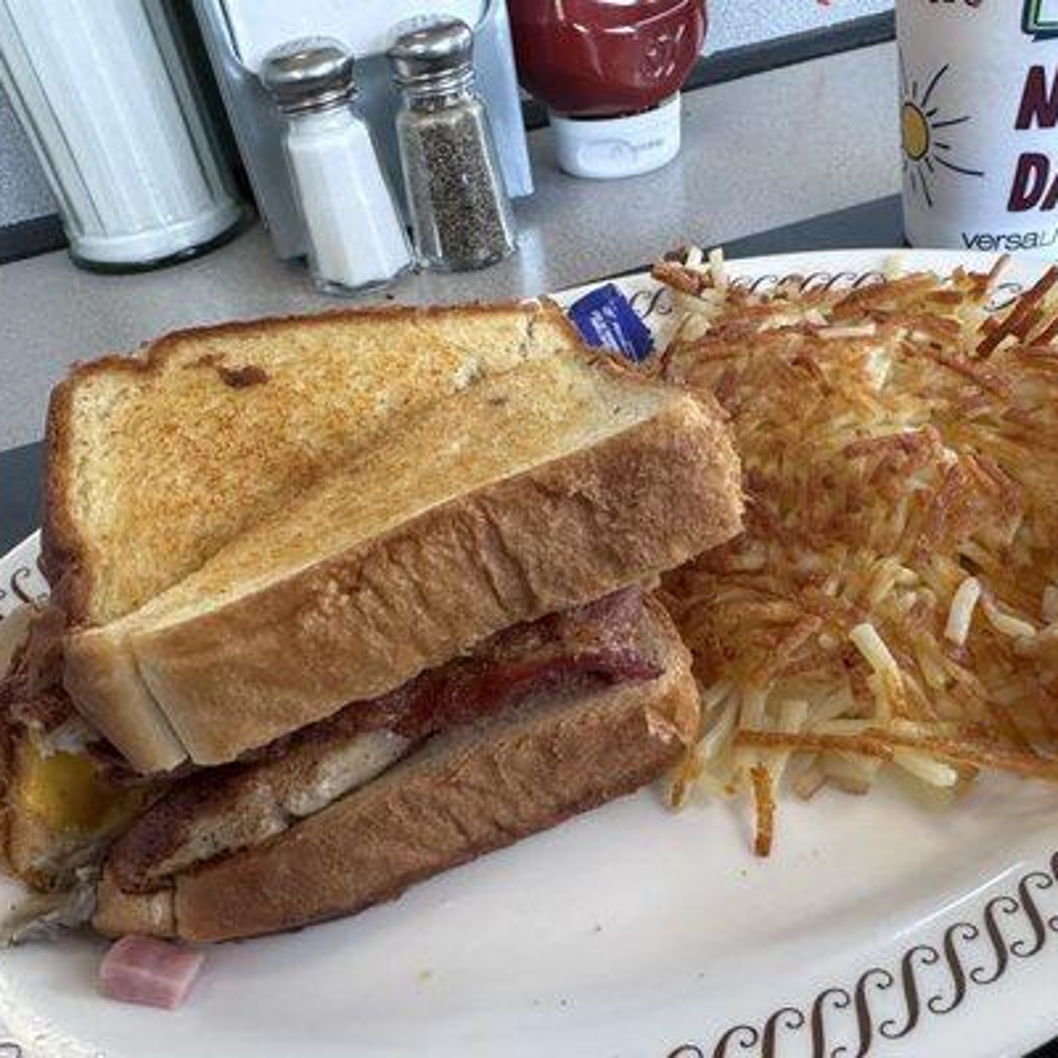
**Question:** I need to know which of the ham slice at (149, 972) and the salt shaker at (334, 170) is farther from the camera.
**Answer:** the salt shaker

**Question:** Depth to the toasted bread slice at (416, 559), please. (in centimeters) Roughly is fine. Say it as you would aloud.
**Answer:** thirty centimetres

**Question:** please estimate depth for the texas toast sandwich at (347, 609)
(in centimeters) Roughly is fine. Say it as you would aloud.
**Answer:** twenty-nine centimetres

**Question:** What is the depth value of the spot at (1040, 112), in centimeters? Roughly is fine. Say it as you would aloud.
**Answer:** forty centimetres

